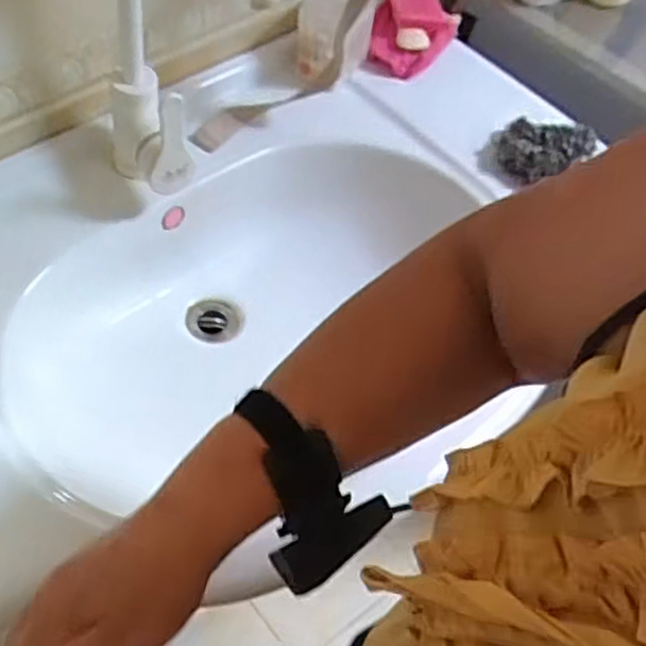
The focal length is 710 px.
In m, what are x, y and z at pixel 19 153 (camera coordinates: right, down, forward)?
(-0.319, -0.179, 0.707)

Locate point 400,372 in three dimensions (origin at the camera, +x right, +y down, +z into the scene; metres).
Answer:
(0.041, 0.030, 0.426)

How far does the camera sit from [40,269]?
0.701 metres

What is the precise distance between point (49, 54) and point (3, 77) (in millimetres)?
52

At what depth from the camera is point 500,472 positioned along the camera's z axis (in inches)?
10.49

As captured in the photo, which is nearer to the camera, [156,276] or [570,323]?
[570,323]

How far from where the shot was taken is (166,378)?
0.762m

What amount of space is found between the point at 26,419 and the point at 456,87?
0.634 meters

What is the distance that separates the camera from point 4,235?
68.1cm

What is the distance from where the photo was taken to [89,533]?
0.532 meters

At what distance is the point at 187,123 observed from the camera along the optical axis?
2.760ft

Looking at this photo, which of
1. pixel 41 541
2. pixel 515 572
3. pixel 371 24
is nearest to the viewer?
pixel 515 572

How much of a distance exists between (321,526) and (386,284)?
5.69 inches

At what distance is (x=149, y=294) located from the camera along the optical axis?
79.3 cm

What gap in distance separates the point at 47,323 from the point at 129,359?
0.324 feet

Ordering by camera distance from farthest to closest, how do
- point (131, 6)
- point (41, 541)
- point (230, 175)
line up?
1. point (230, 175)
2. point (131, 6)
3. point (41, 541)

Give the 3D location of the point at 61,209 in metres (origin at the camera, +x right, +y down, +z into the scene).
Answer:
(-0.280, -0.121, 0.721)

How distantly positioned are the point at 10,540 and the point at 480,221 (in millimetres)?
407

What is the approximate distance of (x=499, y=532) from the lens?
0.828 ft

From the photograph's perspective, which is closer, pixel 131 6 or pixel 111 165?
pixel 131 6

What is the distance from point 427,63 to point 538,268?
657 millimetres

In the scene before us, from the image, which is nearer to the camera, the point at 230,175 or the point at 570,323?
the point at 570,323

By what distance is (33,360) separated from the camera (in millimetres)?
649
